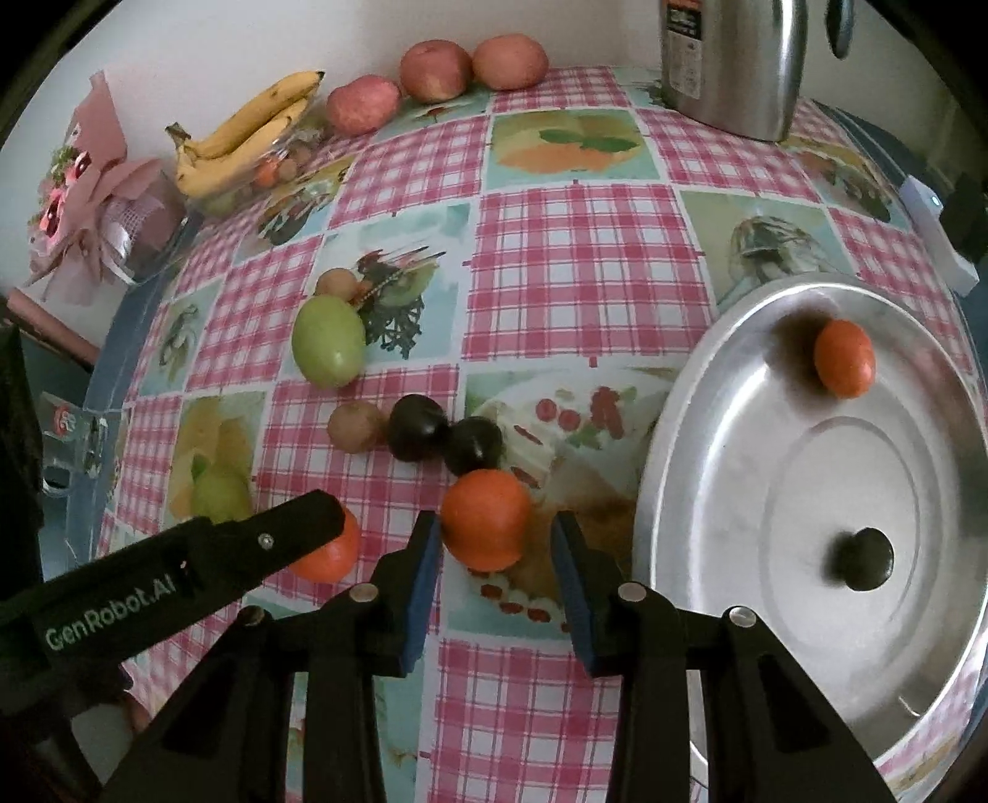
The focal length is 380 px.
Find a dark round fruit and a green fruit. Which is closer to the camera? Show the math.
Dark round fruit: pixel (475, 444), depth ~ 14.2 cm
Green fruit: pixel (327, 333), depth ~ 16.4 cm
Depths: 14.2 < 16.4
Closer: dark round fruit
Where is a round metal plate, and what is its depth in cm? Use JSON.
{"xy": [763, 467], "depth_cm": 12.8}
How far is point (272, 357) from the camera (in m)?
0.215
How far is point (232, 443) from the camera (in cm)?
20.3
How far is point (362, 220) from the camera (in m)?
0.233
